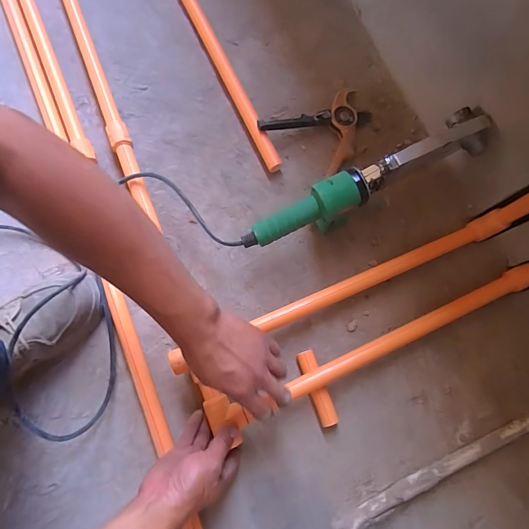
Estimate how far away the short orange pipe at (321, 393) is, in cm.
53.2
